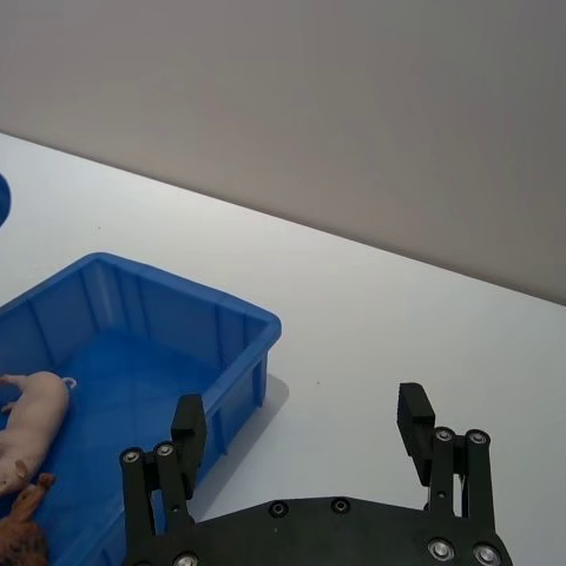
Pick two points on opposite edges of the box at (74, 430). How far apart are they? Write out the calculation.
Actual size ≈ 19.4 cm
Endpoints: (49, 531), (119, 257)
Size in pixels = √((119 - 49)² + (531 - 257)²) = 283 px
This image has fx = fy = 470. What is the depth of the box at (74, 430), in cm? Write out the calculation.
Distance = focal length · actual size / size in pixels = 470 · 19.4 / 283 = 32.2 cm
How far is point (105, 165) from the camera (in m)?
0.713
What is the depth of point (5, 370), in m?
0.321
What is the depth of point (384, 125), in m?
0.472
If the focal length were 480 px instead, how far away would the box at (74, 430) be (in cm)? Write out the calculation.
Distance = focal length · actual size / size in pixels = 480 · 19.4 / 283 = 32.9 cm
